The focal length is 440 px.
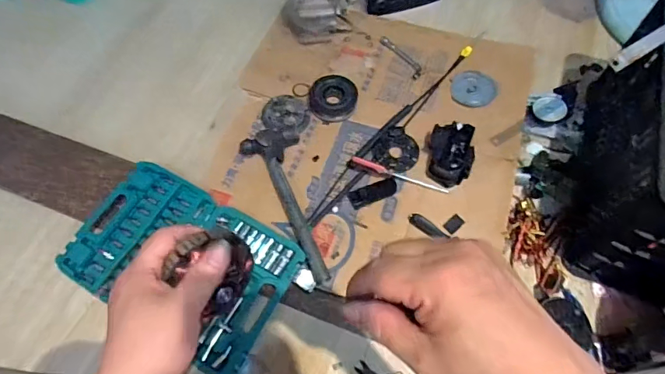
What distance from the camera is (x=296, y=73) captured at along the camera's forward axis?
3.328 feet

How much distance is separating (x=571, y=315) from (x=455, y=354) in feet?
1.960

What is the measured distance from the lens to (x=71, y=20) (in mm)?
1290

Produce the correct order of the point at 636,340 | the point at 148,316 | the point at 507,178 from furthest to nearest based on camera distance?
1. the point at 507,178
2. the point at 636,340
3. the point at 148,316

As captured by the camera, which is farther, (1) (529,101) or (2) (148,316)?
(1) (529,101)

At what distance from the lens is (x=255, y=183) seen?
0.885 metres

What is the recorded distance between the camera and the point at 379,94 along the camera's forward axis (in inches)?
39.64

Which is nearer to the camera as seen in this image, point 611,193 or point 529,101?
point 611,193

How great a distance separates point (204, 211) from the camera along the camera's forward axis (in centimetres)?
83.1

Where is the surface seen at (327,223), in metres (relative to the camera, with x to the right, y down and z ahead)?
(-0.011, 0.069, 0.845)

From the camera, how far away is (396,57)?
105.2 centimetres

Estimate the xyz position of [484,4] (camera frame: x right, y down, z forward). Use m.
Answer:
(0.416, -0.499, 1.191)

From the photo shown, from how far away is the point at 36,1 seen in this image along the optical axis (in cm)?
123.8

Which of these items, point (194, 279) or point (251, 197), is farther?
point (251, 197)

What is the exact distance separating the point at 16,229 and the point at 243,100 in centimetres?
51.8

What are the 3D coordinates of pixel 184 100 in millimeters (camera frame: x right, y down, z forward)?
(-341, -200, 1002)

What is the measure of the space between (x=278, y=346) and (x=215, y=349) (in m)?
0.103

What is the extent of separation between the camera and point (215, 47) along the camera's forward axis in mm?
1091

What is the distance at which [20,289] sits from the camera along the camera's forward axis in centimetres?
78.9

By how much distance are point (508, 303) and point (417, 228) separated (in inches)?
24.07

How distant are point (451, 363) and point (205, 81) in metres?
0.933

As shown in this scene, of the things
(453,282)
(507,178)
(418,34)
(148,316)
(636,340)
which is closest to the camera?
(453,282)

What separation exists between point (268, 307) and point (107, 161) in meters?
0.476
